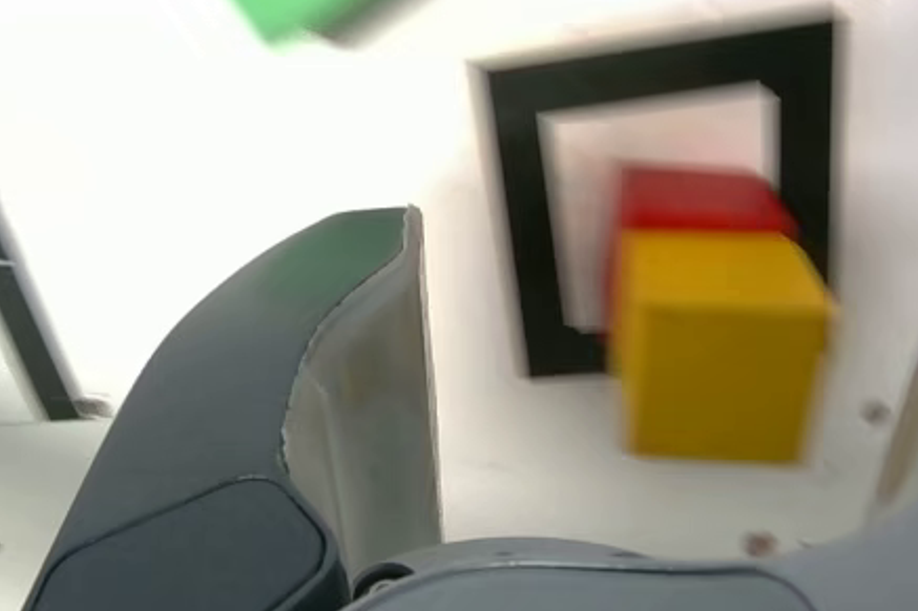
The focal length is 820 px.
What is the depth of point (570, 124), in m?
0.239
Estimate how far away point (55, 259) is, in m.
0.287
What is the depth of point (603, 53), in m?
0.228
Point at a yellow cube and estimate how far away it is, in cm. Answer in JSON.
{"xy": [721, 328], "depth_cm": 17.9}
